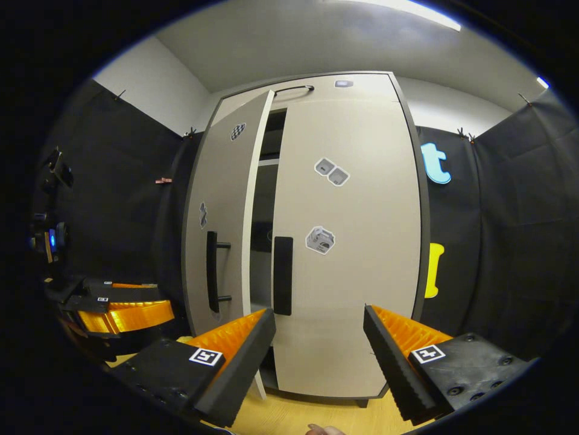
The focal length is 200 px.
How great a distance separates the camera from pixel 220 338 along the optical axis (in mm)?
91

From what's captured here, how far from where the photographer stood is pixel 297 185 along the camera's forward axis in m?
0.329

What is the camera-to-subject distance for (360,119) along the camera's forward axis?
325 mm

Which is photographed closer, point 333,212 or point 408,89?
point 333,212

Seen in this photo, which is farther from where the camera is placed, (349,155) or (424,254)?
(349,155)

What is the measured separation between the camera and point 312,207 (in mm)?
313

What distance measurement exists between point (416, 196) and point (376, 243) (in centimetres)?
11.5

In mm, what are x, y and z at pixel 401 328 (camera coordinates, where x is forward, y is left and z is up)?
(85, -66, -78)

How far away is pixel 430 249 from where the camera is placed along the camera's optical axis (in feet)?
2.435

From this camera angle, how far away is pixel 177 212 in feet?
4.076

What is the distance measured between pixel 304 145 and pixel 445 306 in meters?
1.067

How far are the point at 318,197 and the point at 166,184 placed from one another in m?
1.460

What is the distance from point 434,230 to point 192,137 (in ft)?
6.170

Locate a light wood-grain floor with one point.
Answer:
(290, 417)

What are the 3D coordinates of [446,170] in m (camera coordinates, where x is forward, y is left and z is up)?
(0.773, -0.849, 0.310)

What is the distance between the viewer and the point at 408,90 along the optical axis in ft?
3.087

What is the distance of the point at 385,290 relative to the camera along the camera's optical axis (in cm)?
25.8

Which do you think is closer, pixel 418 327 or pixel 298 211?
pixel 418 327
